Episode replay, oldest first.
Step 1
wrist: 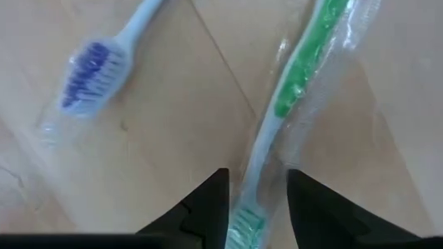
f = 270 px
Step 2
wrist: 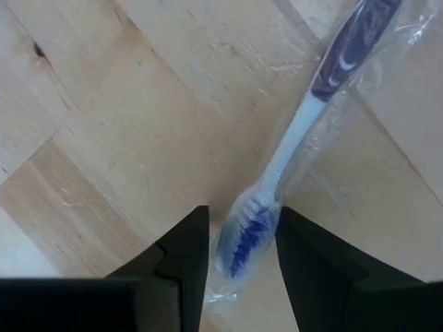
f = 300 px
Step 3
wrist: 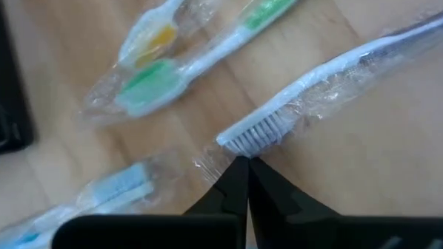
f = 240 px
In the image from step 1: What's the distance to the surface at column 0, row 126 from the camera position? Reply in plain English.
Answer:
Looking through the camera, the surface at column 0, row 126 is about 11.7 cm away.
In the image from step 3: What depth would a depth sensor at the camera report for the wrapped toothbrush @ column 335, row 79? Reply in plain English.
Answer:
From the lens, the wrapped toothbrush @ column 335, row 79 is about 9.8 cm away.
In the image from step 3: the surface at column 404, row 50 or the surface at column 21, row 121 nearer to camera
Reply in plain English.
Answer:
Out of the surface at column 404, row 50 and the surface at column 21, row 121, closest to the camera is the surface at column 404, row 50.
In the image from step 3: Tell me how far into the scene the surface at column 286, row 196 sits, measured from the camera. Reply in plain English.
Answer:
The photo places the surface at column 286, row 196 at a depth of 6.8 cm.
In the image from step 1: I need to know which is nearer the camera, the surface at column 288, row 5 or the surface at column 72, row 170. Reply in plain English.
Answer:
Of the surface at column 288, row 5 and the surface at column 72, row 170, the lower depth value goes to the surface at column 288, row 5.
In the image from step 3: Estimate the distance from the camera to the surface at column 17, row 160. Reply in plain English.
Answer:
Relative to the camera, the surface at column 17, row 160 sits at a depth of 13.5 cm.
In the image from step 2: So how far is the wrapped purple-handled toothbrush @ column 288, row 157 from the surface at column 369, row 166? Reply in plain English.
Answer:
The straight-line distance between the wrapped purple-handled toothbrush @ column 288, row 157 and the surface at column 369, row 166 is 2.7 cm.
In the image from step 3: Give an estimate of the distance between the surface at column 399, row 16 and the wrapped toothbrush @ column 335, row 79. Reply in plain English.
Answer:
Measured in 3D, the distance from the surface at column 399, row 16 to the wrapped toothbrush @ column 335, row 79 is 3.6 cm.
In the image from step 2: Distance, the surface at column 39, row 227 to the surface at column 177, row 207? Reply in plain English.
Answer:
The vector from the surface at column 39, row 227 to the surface at column 177, row 207 has a length of 5.8 cm.
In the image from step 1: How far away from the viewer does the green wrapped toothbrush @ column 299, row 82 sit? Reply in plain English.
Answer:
Seen from the camera, the green wrapped toothbrush @ column 299, row 82 lies at a depth of 10.1 cm.
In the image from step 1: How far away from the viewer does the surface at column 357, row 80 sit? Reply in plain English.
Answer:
The surface at column 357, row 80 has a depth from the camera of 10.0 cm.
